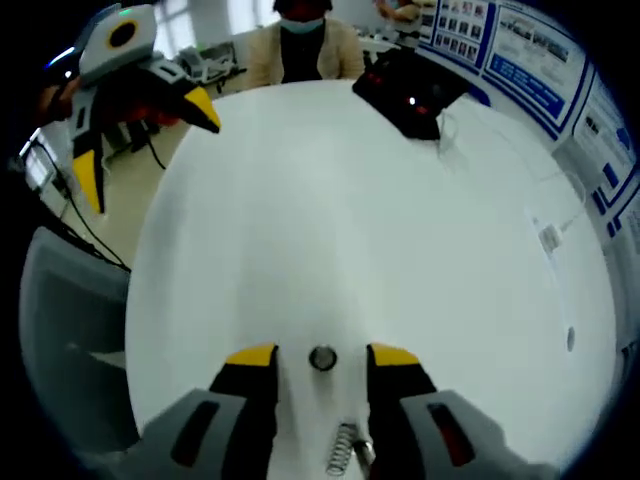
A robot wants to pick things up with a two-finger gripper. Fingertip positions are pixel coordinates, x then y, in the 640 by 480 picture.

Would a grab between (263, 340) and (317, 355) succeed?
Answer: No

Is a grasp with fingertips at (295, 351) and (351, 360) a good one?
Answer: Yes

